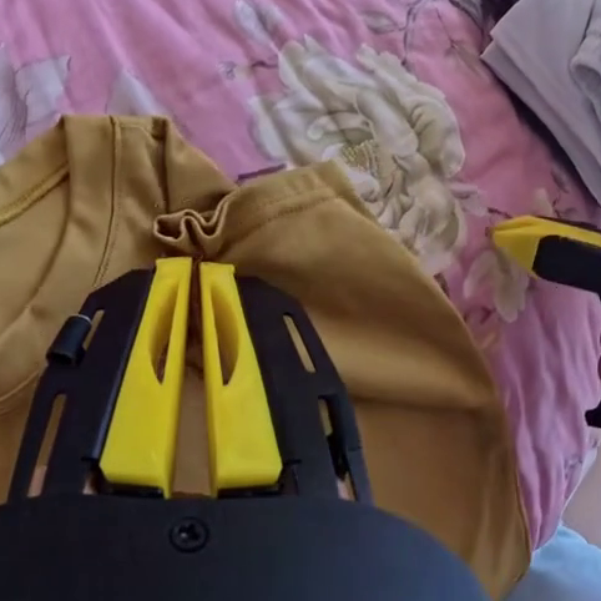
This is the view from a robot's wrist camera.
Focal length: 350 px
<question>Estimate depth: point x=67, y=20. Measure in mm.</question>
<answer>about 147 millimetres</answer>
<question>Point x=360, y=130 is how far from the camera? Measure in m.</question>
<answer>about 0.240 metres</answer>
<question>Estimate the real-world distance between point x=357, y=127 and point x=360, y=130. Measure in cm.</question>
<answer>about 0.3 centimetres</answer>
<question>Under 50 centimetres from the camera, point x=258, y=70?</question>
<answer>yes</answer>
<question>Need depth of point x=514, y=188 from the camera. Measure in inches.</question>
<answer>about 11.8 inches</answer>
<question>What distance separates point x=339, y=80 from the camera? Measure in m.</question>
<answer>about 0.236 metres</answer>
